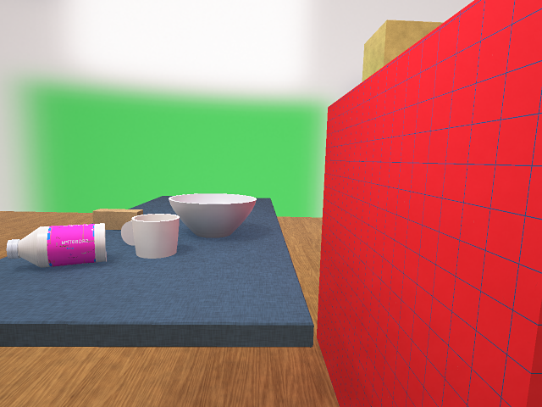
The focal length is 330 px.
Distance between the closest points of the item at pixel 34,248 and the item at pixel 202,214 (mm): 159
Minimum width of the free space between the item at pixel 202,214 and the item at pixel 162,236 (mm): 47
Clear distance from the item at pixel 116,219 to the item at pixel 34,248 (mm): 211
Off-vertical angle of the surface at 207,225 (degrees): 38
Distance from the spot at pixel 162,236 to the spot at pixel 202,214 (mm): 125
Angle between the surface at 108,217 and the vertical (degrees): 0
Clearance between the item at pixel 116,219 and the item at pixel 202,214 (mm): 94
